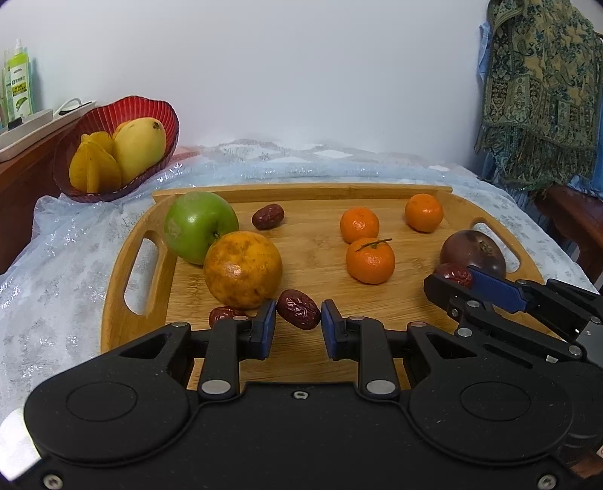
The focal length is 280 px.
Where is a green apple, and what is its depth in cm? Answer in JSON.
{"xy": [200, 226], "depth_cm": 19.2}
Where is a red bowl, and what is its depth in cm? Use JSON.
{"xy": [109, 121], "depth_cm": 37.5}
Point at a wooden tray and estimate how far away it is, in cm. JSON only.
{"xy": [113, 294], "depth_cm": 15.0}
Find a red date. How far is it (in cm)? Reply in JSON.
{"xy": [299, 315], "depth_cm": 14.7}
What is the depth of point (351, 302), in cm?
20.5
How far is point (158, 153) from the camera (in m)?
0.33
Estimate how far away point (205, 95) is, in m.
0.51
